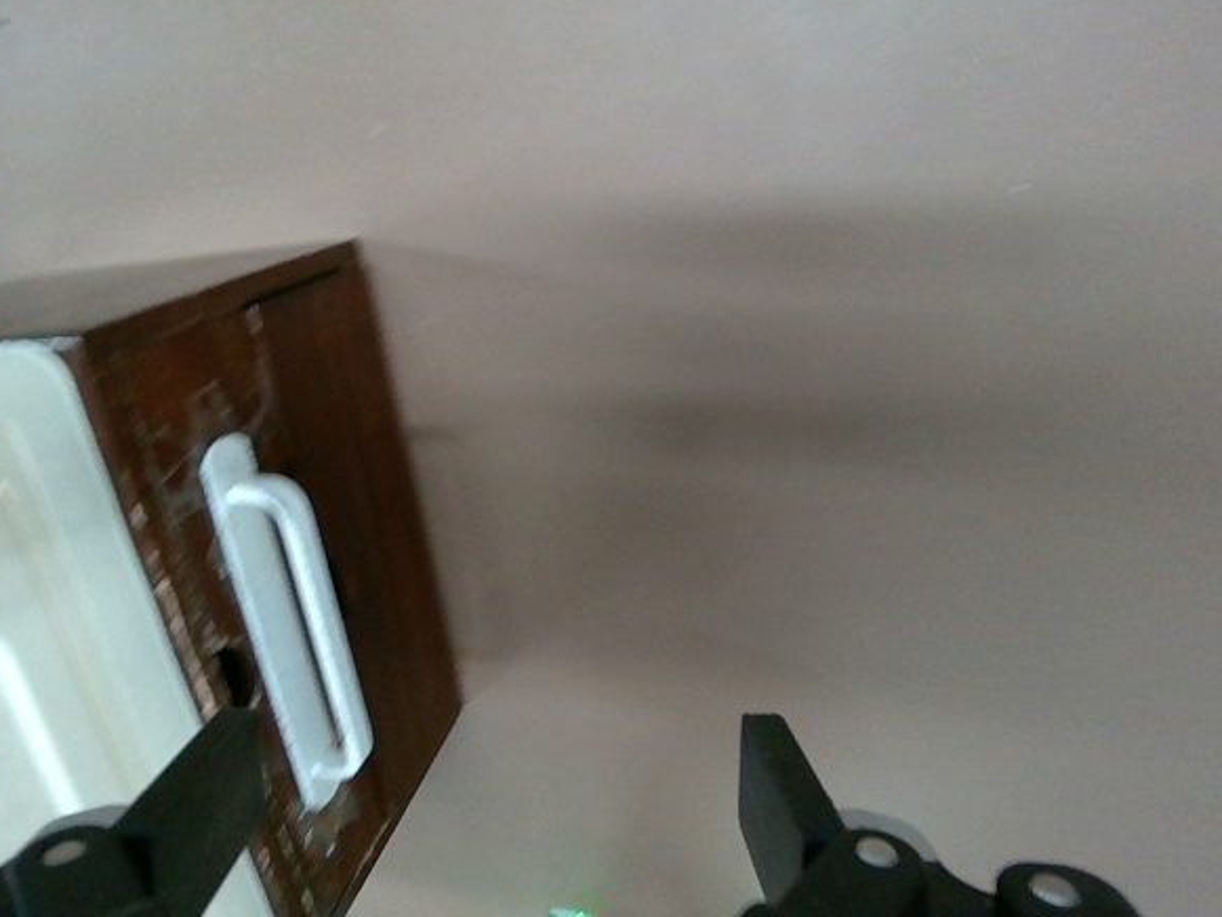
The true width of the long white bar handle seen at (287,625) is 4 cm.
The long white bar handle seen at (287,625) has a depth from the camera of 39 cm.
